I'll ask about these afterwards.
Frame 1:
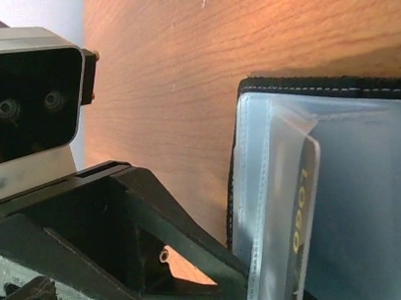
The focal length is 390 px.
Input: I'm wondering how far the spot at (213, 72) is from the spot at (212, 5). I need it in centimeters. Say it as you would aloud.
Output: three centimetres
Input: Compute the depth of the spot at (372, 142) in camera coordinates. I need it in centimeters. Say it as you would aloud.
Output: ten centimetres
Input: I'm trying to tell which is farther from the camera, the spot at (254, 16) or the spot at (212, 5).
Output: the spot at (212, 5)
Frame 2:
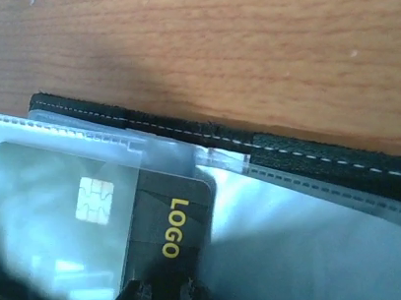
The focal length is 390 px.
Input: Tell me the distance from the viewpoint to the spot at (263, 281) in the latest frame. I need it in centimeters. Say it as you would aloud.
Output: eight centimetres
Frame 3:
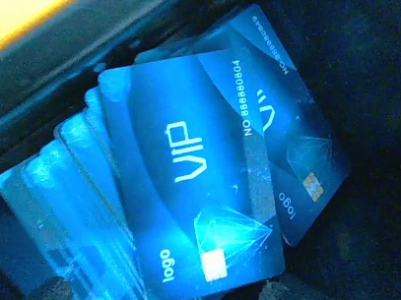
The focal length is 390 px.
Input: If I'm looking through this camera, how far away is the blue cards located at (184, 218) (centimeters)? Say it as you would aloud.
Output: fourteen centimetres
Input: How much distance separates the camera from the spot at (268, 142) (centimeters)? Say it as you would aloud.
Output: fifteen centimetres
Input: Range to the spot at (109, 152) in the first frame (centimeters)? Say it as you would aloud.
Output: forty-two centimetres
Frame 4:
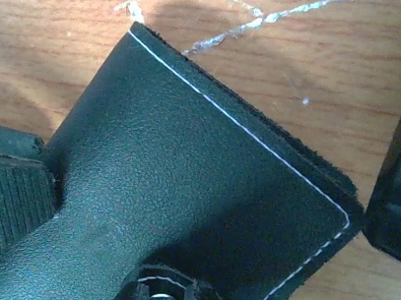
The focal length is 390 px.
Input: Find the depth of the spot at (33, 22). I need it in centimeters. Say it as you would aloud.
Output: twelve centimetres
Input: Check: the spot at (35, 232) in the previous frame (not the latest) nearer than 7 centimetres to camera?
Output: nope
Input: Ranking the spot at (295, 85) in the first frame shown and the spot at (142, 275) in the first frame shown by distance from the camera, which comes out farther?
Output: the spot at (142, 275) in the first frame shown
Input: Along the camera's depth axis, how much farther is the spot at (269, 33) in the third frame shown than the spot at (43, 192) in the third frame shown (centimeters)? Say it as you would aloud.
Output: four centimetres
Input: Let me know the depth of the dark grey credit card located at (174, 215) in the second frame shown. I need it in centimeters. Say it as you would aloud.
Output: nine centimetres
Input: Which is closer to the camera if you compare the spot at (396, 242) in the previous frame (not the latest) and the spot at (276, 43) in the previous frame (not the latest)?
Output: the spot at (396, 242) in the previous frame (not the latest)
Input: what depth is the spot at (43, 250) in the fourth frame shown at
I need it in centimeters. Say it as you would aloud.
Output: eleven centimetres
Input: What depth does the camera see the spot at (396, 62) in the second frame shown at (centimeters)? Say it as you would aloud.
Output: seven centimetres
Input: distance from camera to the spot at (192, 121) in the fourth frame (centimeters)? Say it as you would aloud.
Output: ten centimetres
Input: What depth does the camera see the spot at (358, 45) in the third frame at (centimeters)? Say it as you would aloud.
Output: fourteen centimetres
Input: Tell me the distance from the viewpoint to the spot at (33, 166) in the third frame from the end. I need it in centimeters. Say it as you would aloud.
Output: nine centimetres
